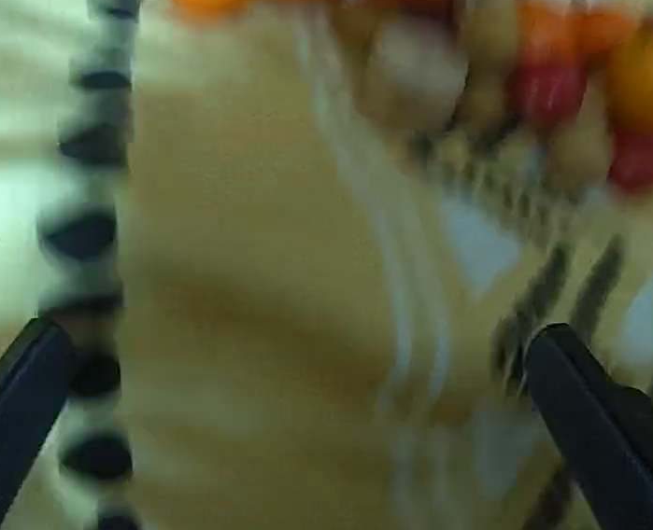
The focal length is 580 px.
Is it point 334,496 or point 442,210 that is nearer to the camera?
point 334,496

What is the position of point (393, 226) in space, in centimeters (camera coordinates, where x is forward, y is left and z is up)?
(13.7, -1.6, 0.9)

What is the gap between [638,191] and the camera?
0.185m

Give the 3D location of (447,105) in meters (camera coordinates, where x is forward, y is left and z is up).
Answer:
(0.178, -0.040, 0.051)

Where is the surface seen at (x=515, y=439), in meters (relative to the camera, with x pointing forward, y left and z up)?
(0.125, -0.043, -0.042)

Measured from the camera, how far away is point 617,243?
0.555 feet

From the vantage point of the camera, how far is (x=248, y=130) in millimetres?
147

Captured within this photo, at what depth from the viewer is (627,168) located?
0.600 feet

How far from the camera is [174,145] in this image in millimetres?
134

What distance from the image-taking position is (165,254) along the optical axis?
0.119 metres

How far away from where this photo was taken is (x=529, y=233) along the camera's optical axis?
0.162 metres

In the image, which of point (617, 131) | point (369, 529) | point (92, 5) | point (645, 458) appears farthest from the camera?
point (617, 131)

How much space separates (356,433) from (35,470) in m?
0.066

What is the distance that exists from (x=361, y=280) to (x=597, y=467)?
0.066m

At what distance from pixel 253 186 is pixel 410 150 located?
0.195 feet

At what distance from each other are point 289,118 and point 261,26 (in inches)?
1.85

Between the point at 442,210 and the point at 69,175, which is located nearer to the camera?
the point at 69,175

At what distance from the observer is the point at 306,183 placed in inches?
5.26

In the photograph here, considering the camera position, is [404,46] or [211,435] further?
[404,46]

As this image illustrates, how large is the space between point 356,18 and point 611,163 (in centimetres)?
10.5

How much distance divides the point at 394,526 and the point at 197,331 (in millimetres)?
58

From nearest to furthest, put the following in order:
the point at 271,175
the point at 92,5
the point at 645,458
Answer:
the point at 645,458
the point at 271,175
the point at 92,5

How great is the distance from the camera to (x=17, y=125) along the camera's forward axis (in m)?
0.117
